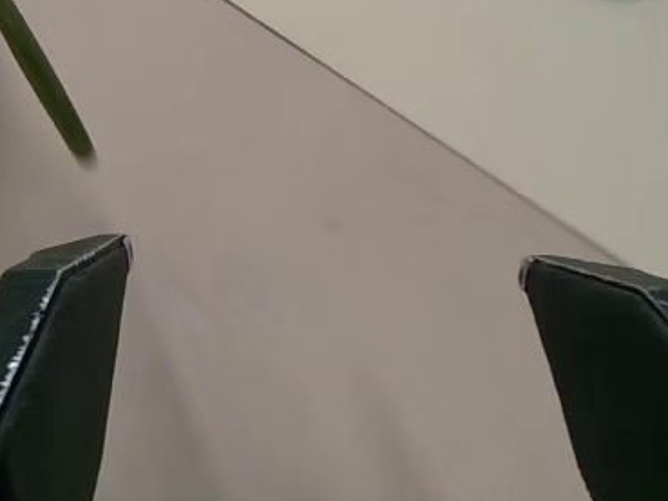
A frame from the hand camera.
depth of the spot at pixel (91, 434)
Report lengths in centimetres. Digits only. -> 7.7
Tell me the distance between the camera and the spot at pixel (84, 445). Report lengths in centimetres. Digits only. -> 7.5
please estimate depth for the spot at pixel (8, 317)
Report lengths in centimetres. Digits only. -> 6.6
